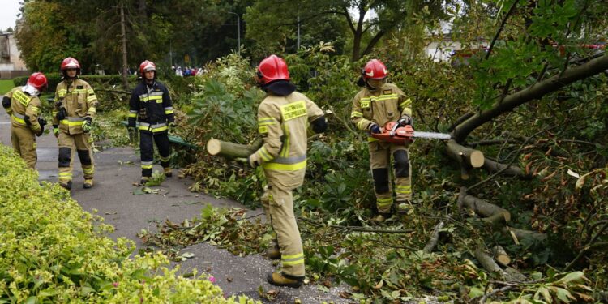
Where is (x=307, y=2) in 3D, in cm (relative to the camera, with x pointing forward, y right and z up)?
(2452, 17, 704)

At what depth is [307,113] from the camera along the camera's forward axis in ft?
13.5

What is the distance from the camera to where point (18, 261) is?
280cm

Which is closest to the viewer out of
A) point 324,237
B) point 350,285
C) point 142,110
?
point 350,285

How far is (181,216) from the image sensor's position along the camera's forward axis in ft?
19.9

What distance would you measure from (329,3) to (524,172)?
2086cm

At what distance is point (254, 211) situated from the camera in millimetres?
6422

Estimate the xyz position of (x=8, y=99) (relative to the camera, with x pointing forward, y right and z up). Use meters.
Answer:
(7.55, -4.29, 0.77)

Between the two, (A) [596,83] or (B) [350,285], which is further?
(A) [596,83]

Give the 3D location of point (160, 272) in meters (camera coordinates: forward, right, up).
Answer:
(4.05, -1.12, -0.94)

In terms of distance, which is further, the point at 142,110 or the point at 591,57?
the point at 142,110

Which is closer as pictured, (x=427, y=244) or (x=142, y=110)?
(x=427, y=244)

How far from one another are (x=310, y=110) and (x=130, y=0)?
844 inches

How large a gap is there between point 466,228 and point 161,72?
1530 centimetres

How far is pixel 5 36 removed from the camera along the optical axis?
71.4 meters

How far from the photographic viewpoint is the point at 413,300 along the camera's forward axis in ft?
12.5

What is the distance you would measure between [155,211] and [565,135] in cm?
457

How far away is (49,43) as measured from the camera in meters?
28.8

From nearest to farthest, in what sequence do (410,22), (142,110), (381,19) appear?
(142,110), (410,22), (381,19)

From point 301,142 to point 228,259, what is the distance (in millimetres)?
1352

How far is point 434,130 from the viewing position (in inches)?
255

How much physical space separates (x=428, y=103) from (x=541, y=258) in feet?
10.3

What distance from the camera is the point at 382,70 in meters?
5.71
